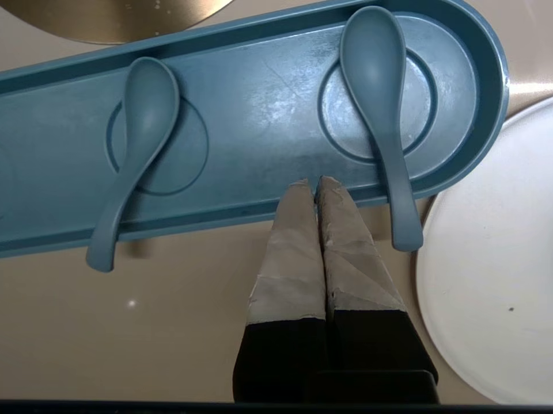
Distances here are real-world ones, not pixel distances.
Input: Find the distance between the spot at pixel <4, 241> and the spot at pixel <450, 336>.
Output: 336 millimetres
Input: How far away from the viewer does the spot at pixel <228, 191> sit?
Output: 254 millimetres
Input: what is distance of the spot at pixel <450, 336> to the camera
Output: 269 millimetres
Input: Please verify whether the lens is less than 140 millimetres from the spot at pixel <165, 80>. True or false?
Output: false
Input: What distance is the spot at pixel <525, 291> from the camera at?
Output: 263 millimetres
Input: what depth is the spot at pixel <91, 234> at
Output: 263 millimetres
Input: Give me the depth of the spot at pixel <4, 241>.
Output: 278 millimetres
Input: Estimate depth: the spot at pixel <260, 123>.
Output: 240 millimetres
